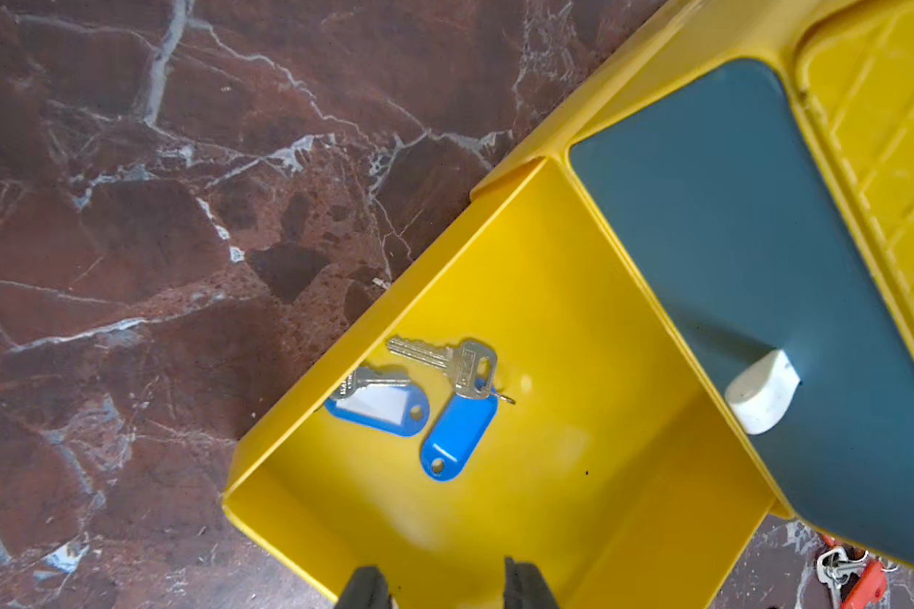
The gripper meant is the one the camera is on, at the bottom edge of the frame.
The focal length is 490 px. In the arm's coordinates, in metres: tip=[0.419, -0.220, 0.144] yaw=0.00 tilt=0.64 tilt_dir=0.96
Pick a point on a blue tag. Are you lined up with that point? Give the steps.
Blue tag: pixel (465, 419)
Spot straight below the gripper: (330, 448)
Gap right in the image: about 0.062 m
Gap up in the image: about 0.009 m
Image right, in the arm's axes = (cos(yaw), sin(yaw)) = (cos(0.00), sin(0.00)) = (1.000, 0.000)
Image up, in the arm's axes = (-sin(yaw), cos(yaw)) = (0.000, 1.000)
Move = gap right * image right + gap up * image up = 0.062 * (1.000, 0.000) + 0.009 * (0.000, 1.000) = (0.062, 0.009) m
Target = tip + move = (0.419, -0.220) + (0.062, 0.009) = (0.481, -0.211) m
Distance to move = sqrt(0.062^2 + 0.009^2) = 0.063 m
Lined up (within 0.02 m)? 0.063 >= 0.02, so no
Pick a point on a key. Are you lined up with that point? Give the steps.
Key: pixel (465, 361)
Spot straight below the gripper: (330, 448)
Gap right in the image: about 0.063 m
Gap up in the image: about 0.034 m
Image right, in the arm's axes = (cos(yaw), sin(yaw)) = (cos(0.00), sin(0.00)) = (1.000, 0.000)
Image up, in the arm's axes = (-sin(yaw), cos(yaw)) = (0.000, 1.000)
Move = gap right * image right + gap up * image up = 0.063 * (1.000, 0.000) + 0.034 * (0.000, 1.000) = (0.063, 0.034) m
Target = tip + move = (0.419, -0.220) + (0.063, 0.034) = (0.482, -0.186) m
Distance to move = sqrt(0.063^2 + 0.034^2) = 0.072 m
Lined up (within 0.02 m)? 0.072 >= 0.02, so no
